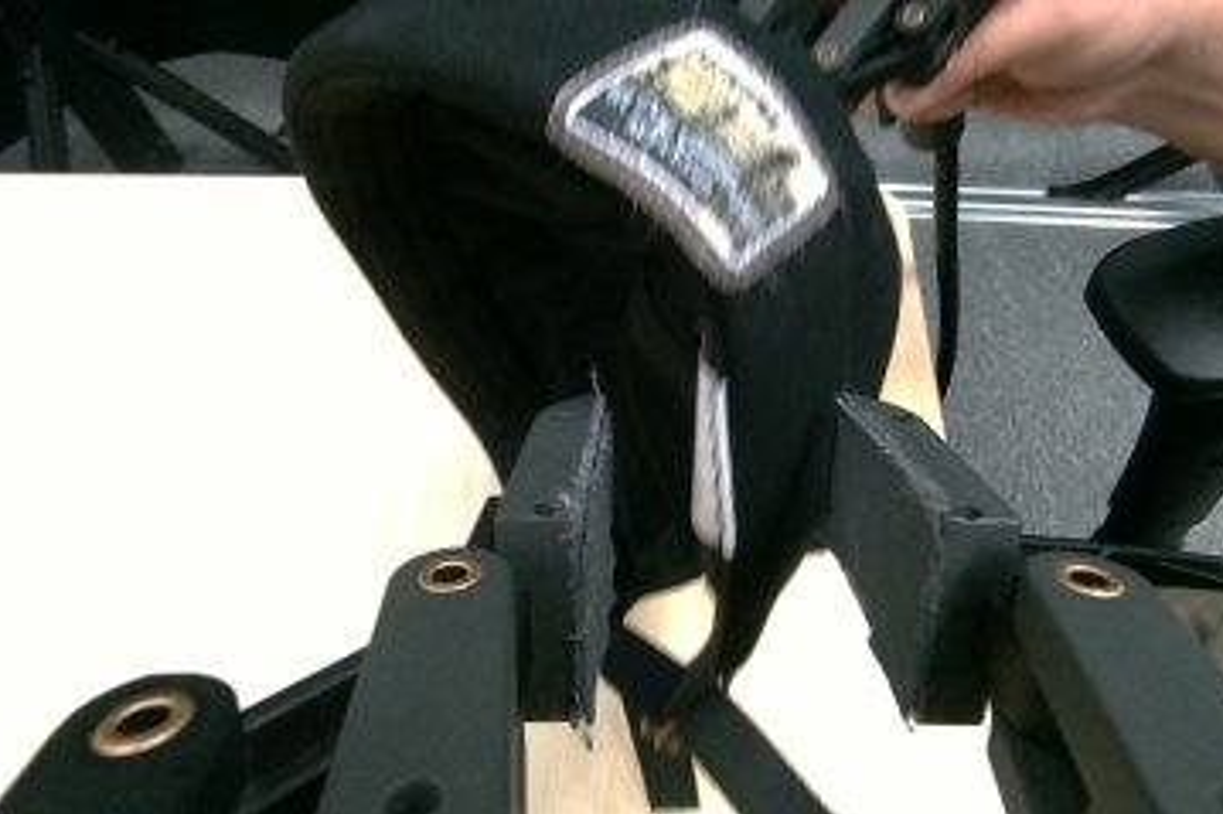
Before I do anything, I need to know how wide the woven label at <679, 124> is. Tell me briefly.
Edge to edge, the woven label at <679, 124> spans 3.8 cm.

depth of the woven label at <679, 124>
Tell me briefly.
Looking through the camera, the woven label at <679, 124> is about 10.3 cm away.

